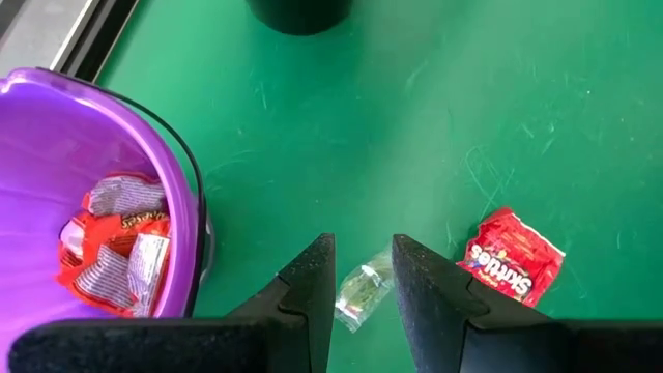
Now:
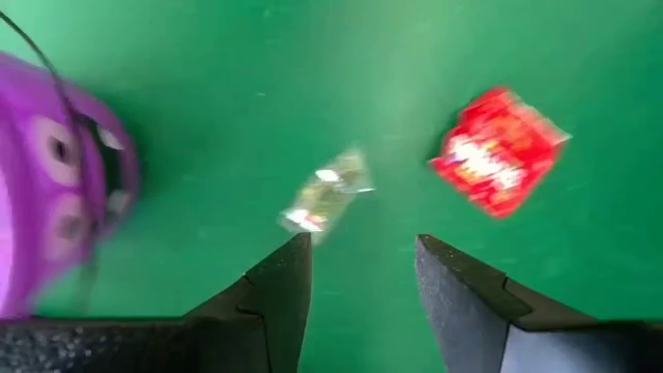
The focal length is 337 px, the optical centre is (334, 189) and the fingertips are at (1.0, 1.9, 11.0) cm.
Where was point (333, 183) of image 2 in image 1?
[370, 277]
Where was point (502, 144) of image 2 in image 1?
[514, 254]
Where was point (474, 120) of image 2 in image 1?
[490, 233]
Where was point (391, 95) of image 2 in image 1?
[421, 209]
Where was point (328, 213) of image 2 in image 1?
[364, 304]
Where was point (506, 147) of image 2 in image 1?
[516, 257]
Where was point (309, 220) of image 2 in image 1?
[347, 308]
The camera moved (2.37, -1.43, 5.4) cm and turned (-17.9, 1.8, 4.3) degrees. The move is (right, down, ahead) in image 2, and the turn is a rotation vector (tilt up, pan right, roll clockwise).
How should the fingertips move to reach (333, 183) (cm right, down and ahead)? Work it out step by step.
Match in image 1: (370, 277)
Lens distortion: small
With the camera's turn undone = (370, 277) rotated by (17.9, -1.8, -4.3) degrees = (361, 167)
Shift in x = 361 − 333 = 28 px
Pixels from centre = 361 − 334 = 27 px
Depth = (focal length × move right − pixels from centre × move ahead) ÷ shift = (337 × 2.37 − 27 × 5.4) ÷ 28 = (798.69 − 145.8) ÷ 28 = 652.89 ÷ 28 = 23.3 cm
Right of the camera = (x − centre x) × depth ÷ focal length = (333 − 334) × 23.3 ÷ 337 = -0.1 cm
Down from the camera = (y − centre y) × depth ÷ focal length = (183 − 189) × 23.3 ÷ 337 = -0.4 cm
From the fingertips = (right, down, depth) − fingertips = (-0.1, -0.4, 23.3) − (1.0, 1.9, 11.0) = (-1.1, -2.3, 12.3) cm
Between the fingers? no
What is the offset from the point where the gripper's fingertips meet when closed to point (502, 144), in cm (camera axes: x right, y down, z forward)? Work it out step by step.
Match in image 1: (514, 254)
Lens distortion: small
With the camera's turn undone = (514, 254) rotated by (17.9, -1.8, -4.3) degrees = (500, 135)
Shift in y = 135 − 144 = -9 px, too small to triangulate
Estimated depth ≈ 23.6 cm
Right of the camera = (x − centre x) × depth ÷ focal length = (502 − 334) × 23.6 ÷ 337 = 11.8 cm
Down from the camera = (y − centre y) × depth ÷ focal length = (144 − 189) × 23.6 ÷ 337 = -3.2 cm
From the fingertips = (right, down, depth) − fingertips = (11.8, -3.2, 23.6) − (1.0, 1.9, 11.0) = (10.8, -5.1, 12.6) cm
Between the fingers? no
